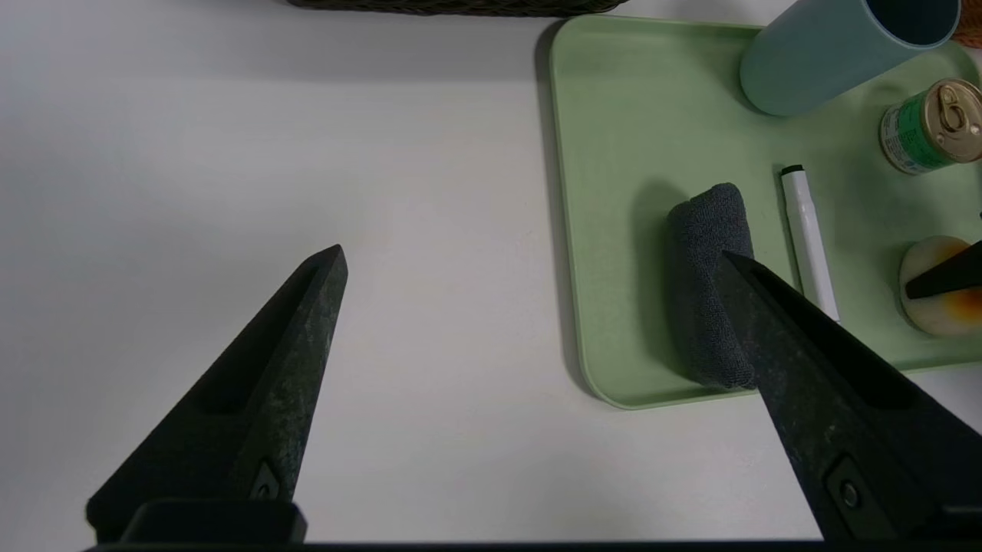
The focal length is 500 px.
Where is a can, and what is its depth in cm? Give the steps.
Location: (917, 135)
Edge pixels: (924, 90), (942, 168)
Size in pixels = sqrt((942 - 924)^2 + (168 - 90)^2) = 80 px
Real size: about 6.0 cm
Distance = focal length * real size / size in pixels = 500 * 6.0 / 80 = 37.5 cm
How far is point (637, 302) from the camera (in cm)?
33.1
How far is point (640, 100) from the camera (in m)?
0.354
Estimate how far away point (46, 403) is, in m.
0.252
